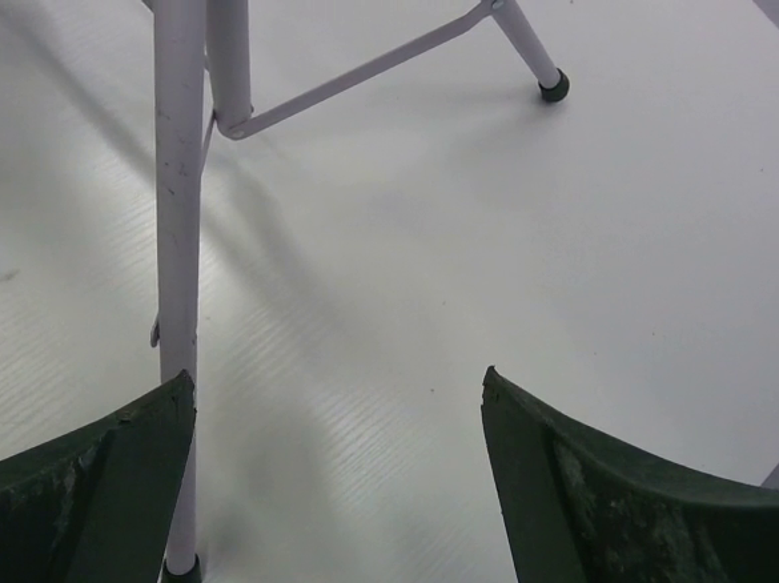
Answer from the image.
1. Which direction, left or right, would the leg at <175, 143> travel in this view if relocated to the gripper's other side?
Right.
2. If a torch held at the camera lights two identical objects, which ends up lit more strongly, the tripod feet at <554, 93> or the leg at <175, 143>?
The leg.
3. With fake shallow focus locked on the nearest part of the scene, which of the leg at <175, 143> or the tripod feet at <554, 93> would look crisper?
The leg.
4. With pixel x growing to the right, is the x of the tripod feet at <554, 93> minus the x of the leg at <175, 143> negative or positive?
Positive.
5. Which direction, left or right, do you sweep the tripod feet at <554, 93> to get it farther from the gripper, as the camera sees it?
Right.
